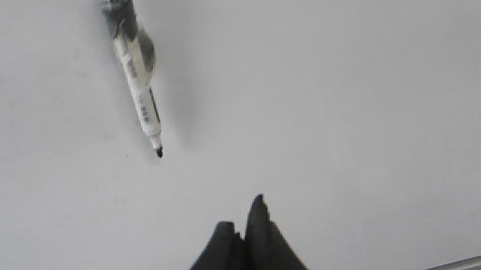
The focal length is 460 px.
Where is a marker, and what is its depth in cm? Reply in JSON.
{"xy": [134, 47], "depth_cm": 32.4}
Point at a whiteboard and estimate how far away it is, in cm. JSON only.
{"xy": [360, 86], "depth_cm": 39.6}
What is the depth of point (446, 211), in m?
0.459
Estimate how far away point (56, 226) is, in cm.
38.8
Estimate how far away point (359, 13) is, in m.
0.372
